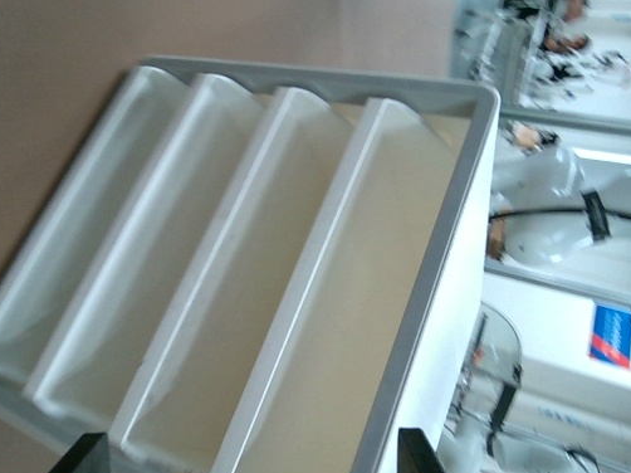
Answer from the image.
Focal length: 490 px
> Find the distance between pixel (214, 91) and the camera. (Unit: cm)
36.2 centimetres
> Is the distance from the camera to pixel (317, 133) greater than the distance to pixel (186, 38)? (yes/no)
no
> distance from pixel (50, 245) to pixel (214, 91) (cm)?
16.5 centimetres
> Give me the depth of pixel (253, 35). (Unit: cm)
54.5 centimetres
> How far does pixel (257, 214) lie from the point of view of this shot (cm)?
32.6 centimetres
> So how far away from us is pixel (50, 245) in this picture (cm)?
34.2 centimetres
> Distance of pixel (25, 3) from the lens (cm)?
30.9 centimetres
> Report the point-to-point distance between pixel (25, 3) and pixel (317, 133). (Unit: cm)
20.9 centimetres
